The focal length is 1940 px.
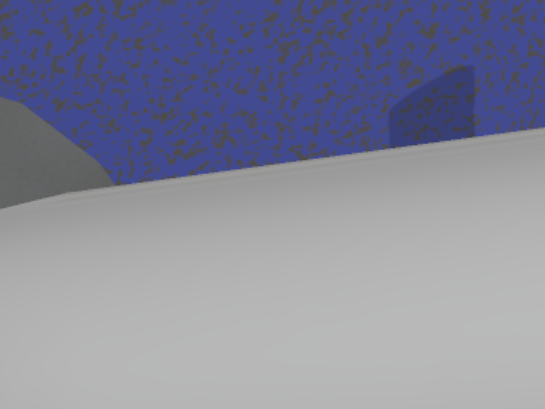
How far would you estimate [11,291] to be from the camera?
1.269 feet

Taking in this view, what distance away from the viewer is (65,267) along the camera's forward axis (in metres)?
0.386

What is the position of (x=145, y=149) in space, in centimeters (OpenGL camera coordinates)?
(-6.5, 2.9, -100.3)

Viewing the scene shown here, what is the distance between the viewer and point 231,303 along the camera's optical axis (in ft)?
1.220

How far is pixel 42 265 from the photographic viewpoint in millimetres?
388

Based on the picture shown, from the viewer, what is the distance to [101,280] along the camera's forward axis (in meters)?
0.382

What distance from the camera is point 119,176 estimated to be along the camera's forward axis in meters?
1.003

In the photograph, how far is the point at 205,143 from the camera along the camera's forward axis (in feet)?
3.348

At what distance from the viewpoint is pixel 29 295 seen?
385 mm

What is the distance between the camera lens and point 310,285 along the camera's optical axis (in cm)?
36.9
